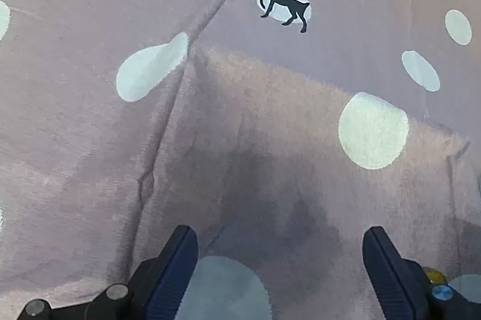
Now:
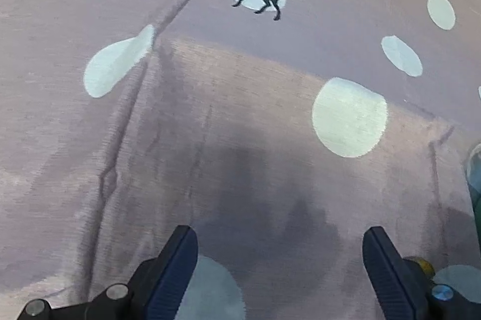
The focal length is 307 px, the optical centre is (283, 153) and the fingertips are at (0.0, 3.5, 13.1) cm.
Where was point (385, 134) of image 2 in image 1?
[405, 148]
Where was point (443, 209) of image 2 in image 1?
[458, 221]
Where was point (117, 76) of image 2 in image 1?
[151, 81]
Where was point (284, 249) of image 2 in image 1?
[310, 255]
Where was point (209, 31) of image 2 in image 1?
[238, 41]
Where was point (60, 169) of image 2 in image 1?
[93, 171]
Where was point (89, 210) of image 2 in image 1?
[128, 213]
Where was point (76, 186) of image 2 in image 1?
[112, 189]
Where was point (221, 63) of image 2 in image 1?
[253, 74]
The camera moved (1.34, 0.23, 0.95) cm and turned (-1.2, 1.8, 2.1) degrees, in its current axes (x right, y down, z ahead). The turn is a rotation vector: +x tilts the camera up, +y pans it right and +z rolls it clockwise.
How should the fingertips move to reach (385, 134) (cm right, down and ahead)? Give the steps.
In image 1: (405, 148)
Lens distortion: small
Corrected for the turn = (405, 148) rotated by (1.2, -1.8, -2.1) degrees = (394, 137)
Disparity in x = 394 − 385 = 9 px, too small to triangulate
Depth by eye ≈ 24.7 cm
Right of the camera ≈ 8.5 cm
Down from the camera ≈ -1.7 cm
From the fingertips = (right, down, depth) − fingertips = (8.5, -1.7, 24.7) − (0.0, 3.5, 13.1) = (8.5, -5.2, 11.6) cm
Is that point where the fingertips would close? no
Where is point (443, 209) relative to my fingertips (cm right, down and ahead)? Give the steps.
In image 1: (458, 221)
Lens distortion: too large to triangulate
Depth by eye ≈ 22.7 cm
Right of the camera ≈ 13.3 cm
Down from the camera ≈ 4.6 cm
From the fingertips = (right, down, depth) − fingertips = (13.3, 4.6, 22.7) − (0.0, 3.5, 13.1) = (13.3, 1.1, 9.6) cm
Is that point where the fingertips would close? no
